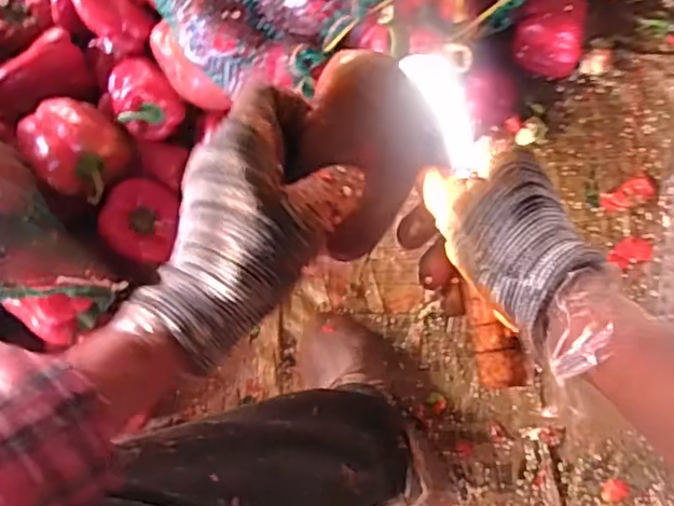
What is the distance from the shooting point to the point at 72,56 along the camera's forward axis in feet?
2.88

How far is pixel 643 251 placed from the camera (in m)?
0.73

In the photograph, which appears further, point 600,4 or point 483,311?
point 600,4

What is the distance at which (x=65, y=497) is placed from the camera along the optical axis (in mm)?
274

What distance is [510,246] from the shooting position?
26.5 centimetres

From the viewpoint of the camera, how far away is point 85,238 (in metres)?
0.81

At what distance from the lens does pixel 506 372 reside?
305mm

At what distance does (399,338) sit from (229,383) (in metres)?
0.23

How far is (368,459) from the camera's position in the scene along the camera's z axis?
0.61 m

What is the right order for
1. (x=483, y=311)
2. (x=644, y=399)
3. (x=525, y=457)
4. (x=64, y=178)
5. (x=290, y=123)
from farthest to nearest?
1. (x=64, y=178)
2. (x=525, y=457)
3. (x=290, y=123)
4. (x=483, y=311)
5. (x=644, y=399)

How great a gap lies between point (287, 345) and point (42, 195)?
319mm

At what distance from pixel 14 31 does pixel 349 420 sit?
0.68m

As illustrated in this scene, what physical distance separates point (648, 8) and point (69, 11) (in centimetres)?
72.2

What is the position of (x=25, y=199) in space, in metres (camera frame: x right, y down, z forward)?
(-0.331, -0.056, 0.779)

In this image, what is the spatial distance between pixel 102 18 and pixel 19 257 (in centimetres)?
30.3

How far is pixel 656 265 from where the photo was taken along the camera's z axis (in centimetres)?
71.1

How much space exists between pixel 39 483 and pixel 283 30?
1.713 feet

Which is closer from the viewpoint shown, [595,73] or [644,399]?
[644,399]

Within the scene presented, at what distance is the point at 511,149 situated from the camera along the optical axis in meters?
0.30

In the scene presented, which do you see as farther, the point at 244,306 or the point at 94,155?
the point at 94,155

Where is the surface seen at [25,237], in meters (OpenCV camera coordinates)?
(-0.327, -0.013, 0.768)

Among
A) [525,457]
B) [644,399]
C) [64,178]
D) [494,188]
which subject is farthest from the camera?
[64,178]

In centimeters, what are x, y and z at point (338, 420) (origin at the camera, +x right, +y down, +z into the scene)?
(0.5, 16.8, 63.4)
